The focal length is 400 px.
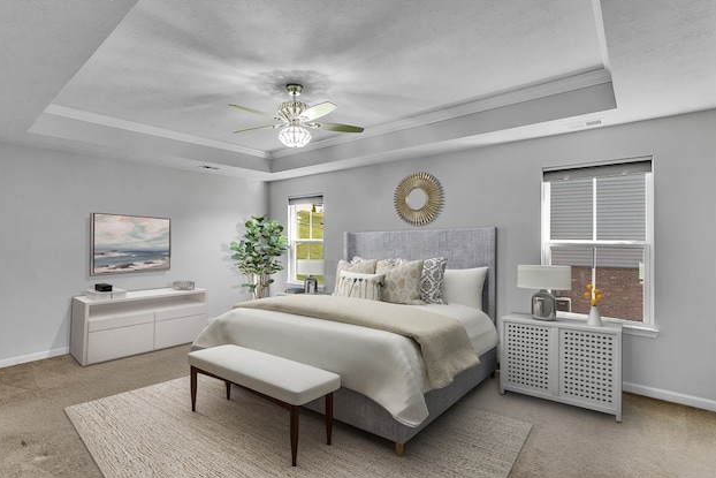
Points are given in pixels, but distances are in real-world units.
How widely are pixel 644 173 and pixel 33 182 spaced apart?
5.94 metres

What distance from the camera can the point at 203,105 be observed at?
3.77 metres

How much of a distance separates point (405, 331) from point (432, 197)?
2327 millimetres

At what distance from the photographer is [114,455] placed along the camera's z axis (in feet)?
7.79

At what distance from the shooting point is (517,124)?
3.55 meters

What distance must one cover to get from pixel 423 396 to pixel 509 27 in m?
2.31

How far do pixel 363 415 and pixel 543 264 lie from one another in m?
2.37

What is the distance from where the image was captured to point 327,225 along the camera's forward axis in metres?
5.74

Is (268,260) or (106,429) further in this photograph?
(268,260)

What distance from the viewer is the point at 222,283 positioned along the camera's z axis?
5990 mm

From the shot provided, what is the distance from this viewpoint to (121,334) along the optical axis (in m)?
4.37

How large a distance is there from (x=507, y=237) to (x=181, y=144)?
3.91 metres

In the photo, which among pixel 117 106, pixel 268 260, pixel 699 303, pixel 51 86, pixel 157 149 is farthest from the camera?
pixel 268 260

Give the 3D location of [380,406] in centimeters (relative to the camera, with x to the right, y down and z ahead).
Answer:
(14, 105, 249)

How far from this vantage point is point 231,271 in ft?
20.0

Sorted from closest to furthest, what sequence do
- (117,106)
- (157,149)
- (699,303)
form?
(699,303) → (117,106) → (157,149)

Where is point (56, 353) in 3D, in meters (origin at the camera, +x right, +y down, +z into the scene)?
(-3.34, 1.26, 4.38)

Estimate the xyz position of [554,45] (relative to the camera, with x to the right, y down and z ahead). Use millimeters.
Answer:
(1308, -1289, 2651)

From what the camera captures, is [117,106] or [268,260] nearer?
[117,106]

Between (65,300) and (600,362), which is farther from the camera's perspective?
(65,300)

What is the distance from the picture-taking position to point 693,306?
3.13 meters

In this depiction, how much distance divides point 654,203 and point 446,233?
74.1 inches

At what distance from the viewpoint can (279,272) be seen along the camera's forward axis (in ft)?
21.5
